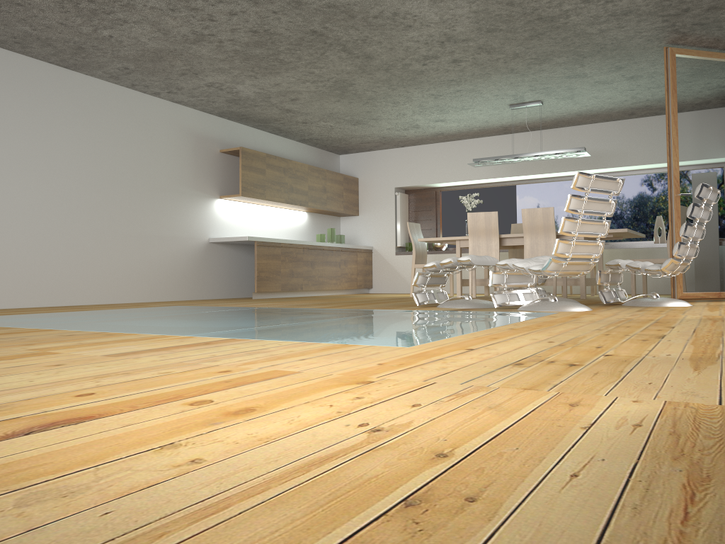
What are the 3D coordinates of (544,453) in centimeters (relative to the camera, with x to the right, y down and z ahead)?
(25, 28, 88)

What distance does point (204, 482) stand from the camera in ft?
2.51

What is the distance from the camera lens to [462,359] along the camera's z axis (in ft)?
6.24

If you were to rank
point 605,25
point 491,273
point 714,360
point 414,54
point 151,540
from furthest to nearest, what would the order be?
point 414,54, point 605,25, point 491,273, point 714,360, point 151,540

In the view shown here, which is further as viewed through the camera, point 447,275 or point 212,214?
point 212,214

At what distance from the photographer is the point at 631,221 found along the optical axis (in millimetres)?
9136

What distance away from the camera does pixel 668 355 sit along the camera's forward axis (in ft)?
6.42

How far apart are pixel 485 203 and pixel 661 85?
3.51 meters

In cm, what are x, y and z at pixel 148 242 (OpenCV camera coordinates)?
(-251, -12, 736)

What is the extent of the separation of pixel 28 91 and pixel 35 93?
2.6 inches

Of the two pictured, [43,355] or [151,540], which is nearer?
[151,540]

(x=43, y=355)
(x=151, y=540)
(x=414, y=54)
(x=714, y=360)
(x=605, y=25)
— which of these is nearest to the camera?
(x=151, y=540)

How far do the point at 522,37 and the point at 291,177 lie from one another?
4.35m

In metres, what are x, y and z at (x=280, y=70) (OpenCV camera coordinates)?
(-0.86, -1.92, 6.61)

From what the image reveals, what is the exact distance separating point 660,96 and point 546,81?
5.63 ft

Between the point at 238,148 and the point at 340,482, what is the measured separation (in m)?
7.88

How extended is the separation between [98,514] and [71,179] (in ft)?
21.4

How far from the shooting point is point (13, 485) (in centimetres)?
76

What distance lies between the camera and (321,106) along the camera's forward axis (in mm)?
8010

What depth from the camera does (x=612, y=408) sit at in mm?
1175

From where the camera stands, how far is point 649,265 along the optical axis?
514cm

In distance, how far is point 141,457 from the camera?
879 mm

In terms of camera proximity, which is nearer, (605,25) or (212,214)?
(605,25)
